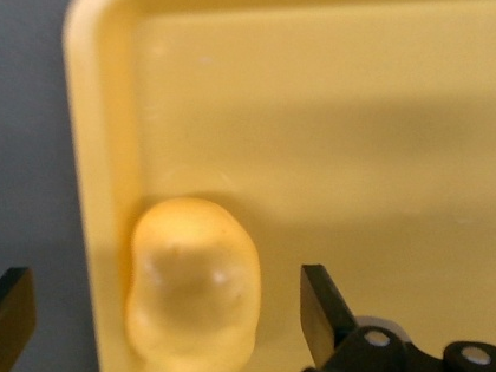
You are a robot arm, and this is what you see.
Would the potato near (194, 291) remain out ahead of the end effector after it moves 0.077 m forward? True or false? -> false
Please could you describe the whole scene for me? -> A smooth, rounded yellow object that looks like a potato rests in the lower left part of a shallow yellow tray. The tray sits against a dark grey surface, and black gripper jaws reach in from the lower edges. The picture is slightly blurry, with soft shadows across the tray.
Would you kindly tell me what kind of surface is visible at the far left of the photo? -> It is a plain, dark grey surface.
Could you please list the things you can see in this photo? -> A potato-like object, a yellow tray, gripper jaws, a dark grey surface
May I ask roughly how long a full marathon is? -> About 42.2 kilometres
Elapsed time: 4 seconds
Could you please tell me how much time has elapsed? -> The elapsed time is 4 seconds.
